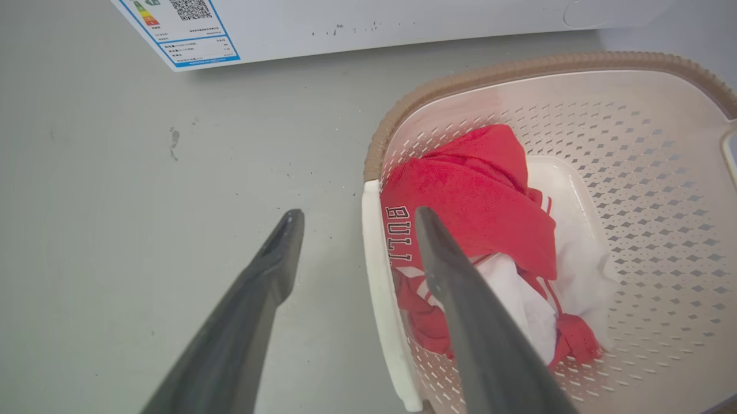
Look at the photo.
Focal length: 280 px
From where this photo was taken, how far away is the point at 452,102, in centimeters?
Approximately 21.2 centimeters.
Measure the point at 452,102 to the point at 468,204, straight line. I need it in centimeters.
Approximately 8.2 centimeters.
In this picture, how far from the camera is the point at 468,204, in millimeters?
Approximately 228 millimeters.
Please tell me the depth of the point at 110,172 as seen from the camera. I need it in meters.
Approximately 0.348 meters.
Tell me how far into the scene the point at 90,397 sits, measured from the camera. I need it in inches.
Approximately 11.4 inches.
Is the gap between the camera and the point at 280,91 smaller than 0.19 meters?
No.
